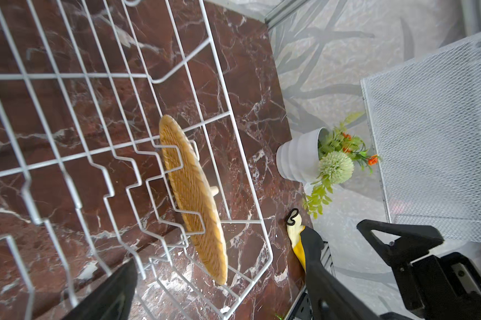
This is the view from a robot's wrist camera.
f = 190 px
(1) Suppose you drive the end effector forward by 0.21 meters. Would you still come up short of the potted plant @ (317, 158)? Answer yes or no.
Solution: yes
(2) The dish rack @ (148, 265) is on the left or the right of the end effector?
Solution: left
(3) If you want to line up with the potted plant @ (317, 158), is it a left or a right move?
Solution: right
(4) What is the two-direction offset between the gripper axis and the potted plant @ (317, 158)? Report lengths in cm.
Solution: right by 21.0; down by 8.1
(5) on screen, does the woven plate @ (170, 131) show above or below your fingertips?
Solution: above
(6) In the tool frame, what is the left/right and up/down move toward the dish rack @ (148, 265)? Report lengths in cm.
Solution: left by 10.1; down by 14.5
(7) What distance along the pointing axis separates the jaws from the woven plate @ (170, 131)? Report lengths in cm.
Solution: 11.1
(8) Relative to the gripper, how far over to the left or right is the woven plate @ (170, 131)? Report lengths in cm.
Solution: left by 4.8
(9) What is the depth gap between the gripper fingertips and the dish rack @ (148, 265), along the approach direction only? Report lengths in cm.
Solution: 11.1
